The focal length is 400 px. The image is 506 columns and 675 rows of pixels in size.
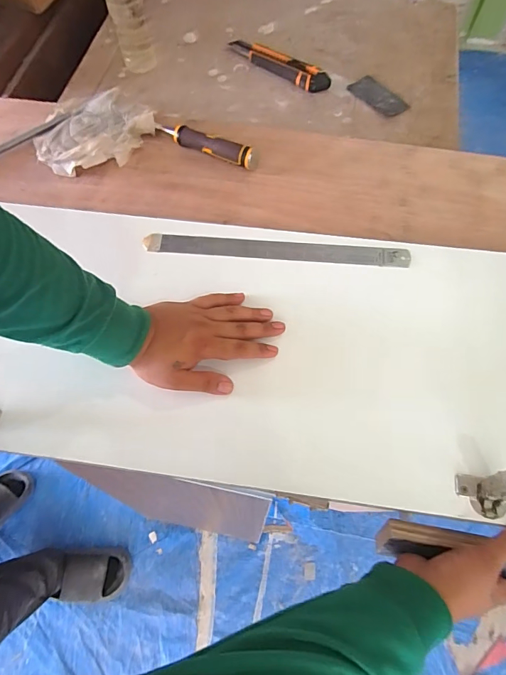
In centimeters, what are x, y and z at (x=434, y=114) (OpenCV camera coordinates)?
(29.6, -36.3, 65.3)

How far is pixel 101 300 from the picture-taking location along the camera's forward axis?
38.2cm

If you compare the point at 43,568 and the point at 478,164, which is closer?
the point at 478,164

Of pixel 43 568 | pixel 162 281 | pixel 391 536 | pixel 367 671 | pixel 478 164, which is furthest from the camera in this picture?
pixel 43 568

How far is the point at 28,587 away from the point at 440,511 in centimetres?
90.5

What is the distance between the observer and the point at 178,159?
61.2 centimetres

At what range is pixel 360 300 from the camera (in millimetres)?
486

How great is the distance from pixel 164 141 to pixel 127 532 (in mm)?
978

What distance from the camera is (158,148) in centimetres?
61.9

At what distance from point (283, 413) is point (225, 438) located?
2.64 inches

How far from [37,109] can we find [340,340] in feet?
2.04

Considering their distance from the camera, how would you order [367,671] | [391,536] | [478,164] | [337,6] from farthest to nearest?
[337,6]
[478,164]
[391,536]
[367,671]

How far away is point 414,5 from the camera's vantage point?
771 millimetres

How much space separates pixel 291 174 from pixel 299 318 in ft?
0.80

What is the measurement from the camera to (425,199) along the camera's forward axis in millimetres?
566

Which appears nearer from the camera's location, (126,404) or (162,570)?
(126,404)

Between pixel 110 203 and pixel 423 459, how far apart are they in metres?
0.52

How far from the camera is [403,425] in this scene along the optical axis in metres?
0.43

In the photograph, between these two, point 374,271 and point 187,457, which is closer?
point 187,457

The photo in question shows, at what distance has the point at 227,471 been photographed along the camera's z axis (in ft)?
1.34

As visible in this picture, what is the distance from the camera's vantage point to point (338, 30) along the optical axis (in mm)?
748

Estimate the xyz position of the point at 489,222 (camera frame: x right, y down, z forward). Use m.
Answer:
(0.327, -0.160, 0.554)

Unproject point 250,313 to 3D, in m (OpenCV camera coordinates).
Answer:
(-0.003, -0.028, 0.464)
